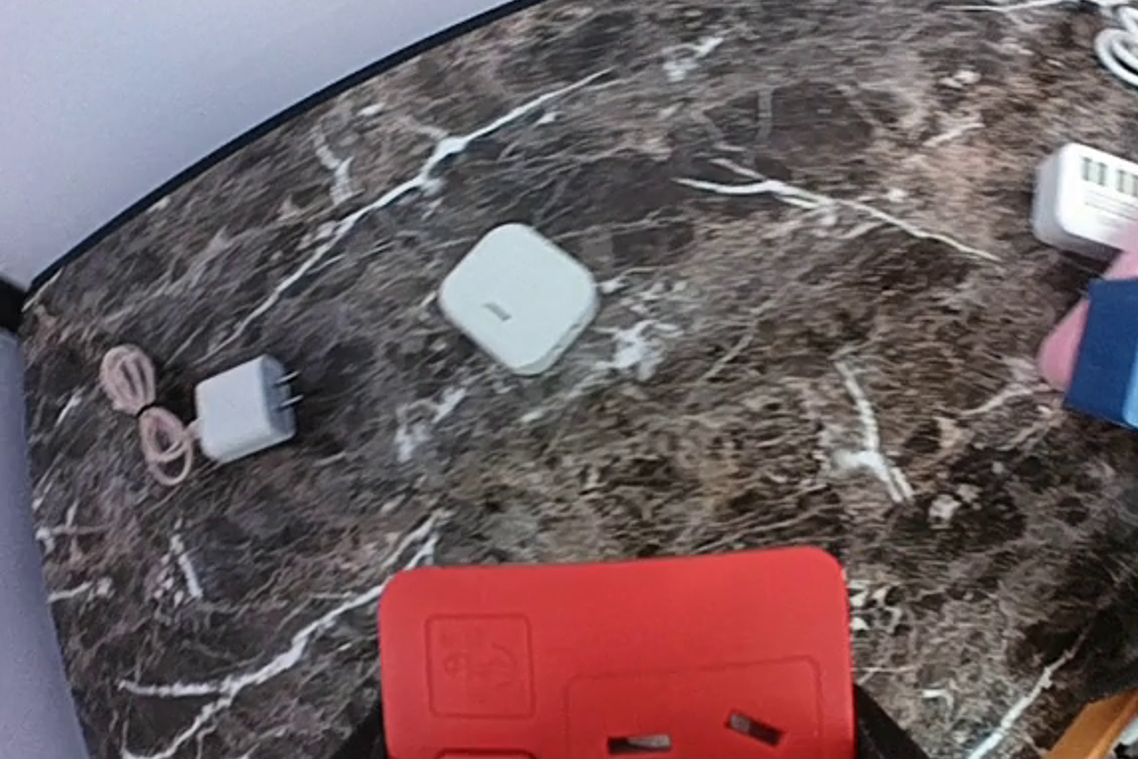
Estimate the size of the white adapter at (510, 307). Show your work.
Physical size ≈ 5.9 cm
Opposite edges: (478, 346), (560, 249)
Size in pixels = √((560 - 478)² + (346 - 249)²) = 127 px
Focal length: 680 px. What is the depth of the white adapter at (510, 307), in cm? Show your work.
Distance from the camera = focal length × physical size / size in pixels = 680 × 5.9 / 127 = 31.6 cm
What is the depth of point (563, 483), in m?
0.30
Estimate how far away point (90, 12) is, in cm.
27.3
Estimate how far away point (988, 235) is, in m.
0.31
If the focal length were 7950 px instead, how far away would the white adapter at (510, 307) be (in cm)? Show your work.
Distance from the camera = focal length × physical size / size in pixels = 7950 × 5.9 / 127 = 369.3 cm
